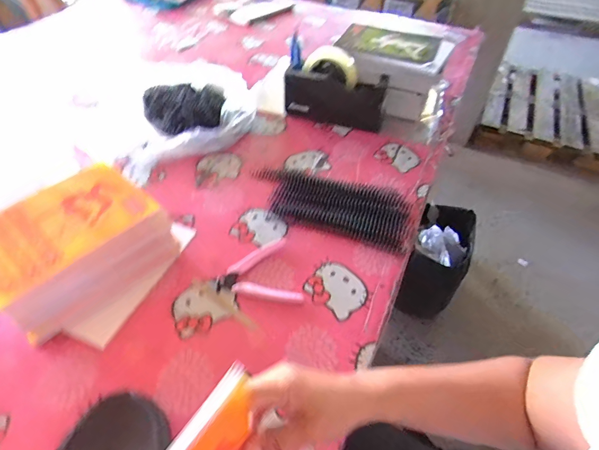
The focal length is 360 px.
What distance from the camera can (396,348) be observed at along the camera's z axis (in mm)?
1334

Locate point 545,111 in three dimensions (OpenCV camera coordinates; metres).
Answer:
(1.469, -0.678, 2.174)

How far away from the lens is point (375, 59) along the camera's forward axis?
0.68m

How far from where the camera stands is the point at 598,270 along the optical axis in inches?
57.22

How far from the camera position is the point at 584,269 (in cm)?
147.4

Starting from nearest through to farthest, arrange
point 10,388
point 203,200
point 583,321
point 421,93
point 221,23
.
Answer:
point 10,388 < point 203,200 < point 421,93 < point 221,23 < point 583,321

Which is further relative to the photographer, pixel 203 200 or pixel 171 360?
pixel 203 200

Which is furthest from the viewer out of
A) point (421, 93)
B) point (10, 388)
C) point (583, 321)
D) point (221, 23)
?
point (583, 321)

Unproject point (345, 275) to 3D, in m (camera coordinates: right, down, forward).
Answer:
(0.064, 0.070, 0.506)

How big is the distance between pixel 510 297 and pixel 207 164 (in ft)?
4.42

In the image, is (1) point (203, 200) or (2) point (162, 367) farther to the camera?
(1) point (203, 200)

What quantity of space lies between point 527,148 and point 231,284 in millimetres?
2154

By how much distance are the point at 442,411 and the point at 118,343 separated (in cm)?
36.2

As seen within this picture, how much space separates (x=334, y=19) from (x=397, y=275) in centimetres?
98.6

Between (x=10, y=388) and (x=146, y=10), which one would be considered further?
(x=146, y=10)

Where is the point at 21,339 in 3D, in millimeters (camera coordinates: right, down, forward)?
(-328, 135, 430)

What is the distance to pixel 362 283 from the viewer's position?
502mm

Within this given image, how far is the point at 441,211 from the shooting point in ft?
4.41

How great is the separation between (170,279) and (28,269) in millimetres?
154

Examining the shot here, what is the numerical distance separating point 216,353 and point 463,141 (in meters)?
1.98

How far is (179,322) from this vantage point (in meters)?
0.45

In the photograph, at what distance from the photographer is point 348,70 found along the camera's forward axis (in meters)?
0.68

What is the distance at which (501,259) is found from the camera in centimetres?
164.7
